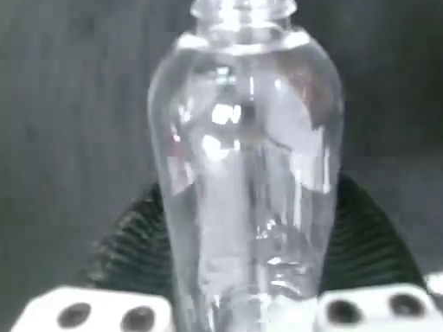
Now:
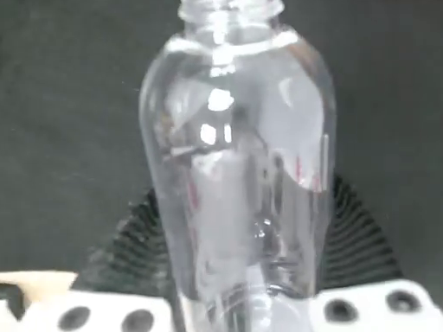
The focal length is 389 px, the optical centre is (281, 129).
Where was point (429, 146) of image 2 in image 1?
out of view
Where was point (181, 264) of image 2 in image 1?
moved
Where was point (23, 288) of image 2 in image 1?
out of view
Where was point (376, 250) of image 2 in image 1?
on the gripper
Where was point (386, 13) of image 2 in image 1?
out of view
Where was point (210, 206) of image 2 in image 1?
moved
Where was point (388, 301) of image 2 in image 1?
on the gripper
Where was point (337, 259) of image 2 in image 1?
on the gripper
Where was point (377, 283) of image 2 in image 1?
on the gripper
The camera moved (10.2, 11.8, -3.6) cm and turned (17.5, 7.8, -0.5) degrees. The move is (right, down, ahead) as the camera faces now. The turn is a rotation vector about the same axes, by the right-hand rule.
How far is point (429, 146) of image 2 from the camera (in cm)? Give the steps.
In image 1: out of view, so can't triangulate
Depth by eye ≈ 19.2 cm
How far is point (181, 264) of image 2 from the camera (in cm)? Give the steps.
In image 1: it moved, so can't triangulate
Depth by eye ≈ 10.1 cm
